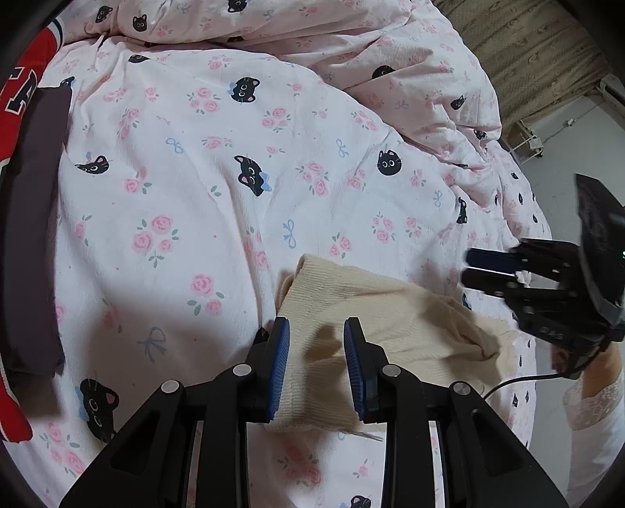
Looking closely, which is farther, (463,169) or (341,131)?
(463,169)

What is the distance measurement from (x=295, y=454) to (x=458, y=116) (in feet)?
1.37

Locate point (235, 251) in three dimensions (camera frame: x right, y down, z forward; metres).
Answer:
(-0.045, -0.008, 0.133)

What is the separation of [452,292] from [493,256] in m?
0.09

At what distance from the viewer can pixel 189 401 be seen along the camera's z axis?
63 millimetres

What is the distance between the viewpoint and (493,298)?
1.020 ft

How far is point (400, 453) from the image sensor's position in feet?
0.14

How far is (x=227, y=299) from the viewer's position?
12.1 centimetres

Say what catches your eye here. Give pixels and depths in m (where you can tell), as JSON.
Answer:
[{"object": "cream ribbed knit garment", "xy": [391, 313], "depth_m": 0.159}, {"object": "white lace sleeve", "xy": [586, 395]}, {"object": "cat-and-rose bed sheet", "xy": [195, 156], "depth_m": 0.141}]

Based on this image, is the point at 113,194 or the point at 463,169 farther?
the point at 463,169

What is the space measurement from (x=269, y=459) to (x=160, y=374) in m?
0.07

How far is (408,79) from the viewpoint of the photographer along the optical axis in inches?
8.05

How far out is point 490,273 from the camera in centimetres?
15.3

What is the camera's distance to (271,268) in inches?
5.64

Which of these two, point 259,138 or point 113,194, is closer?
point 113,194

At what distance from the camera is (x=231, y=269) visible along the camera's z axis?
0.13 meters

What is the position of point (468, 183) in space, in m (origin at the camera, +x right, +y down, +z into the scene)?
(0.238, -0.122, 0.295)

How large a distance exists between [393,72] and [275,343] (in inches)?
12.18
